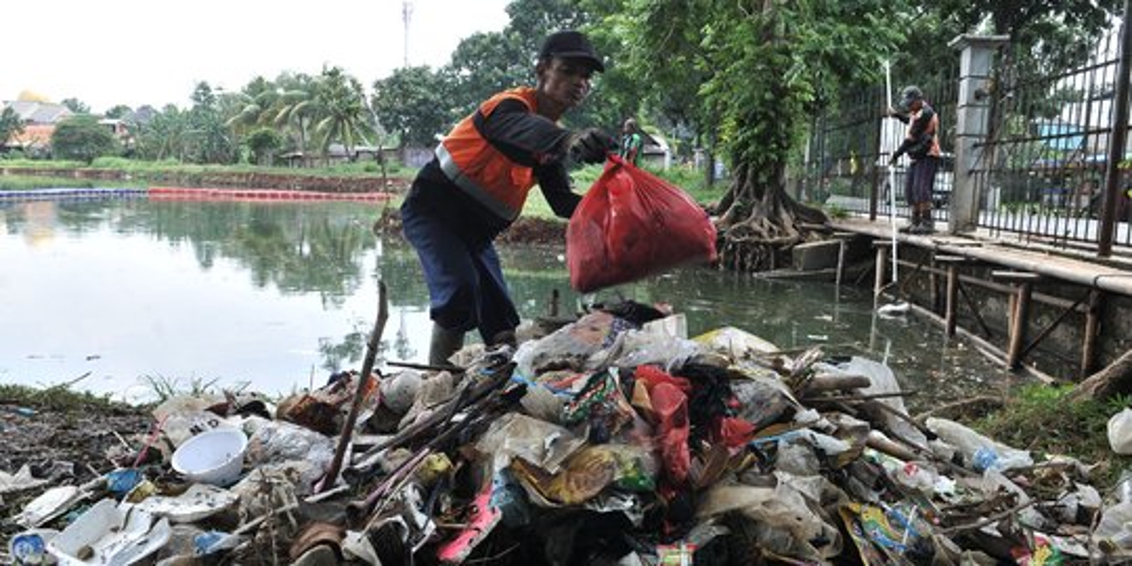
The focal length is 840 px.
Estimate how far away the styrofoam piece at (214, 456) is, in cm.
231.8
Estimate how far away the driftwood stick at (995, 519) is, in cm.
214.8
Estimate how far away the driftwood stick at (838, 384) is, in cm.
264.5
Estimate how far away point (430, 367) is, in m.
2.650
